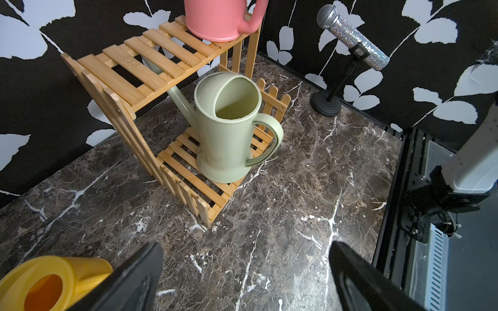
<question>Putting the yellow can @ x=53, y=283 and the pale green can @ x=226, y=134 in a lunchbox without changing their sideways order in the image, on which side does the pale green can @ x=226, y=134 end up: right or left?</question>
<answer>right</answer>
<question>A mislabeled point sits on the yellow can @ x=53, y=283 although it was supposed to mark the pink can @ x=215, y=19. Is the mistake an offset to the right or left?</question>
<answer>left</answer>
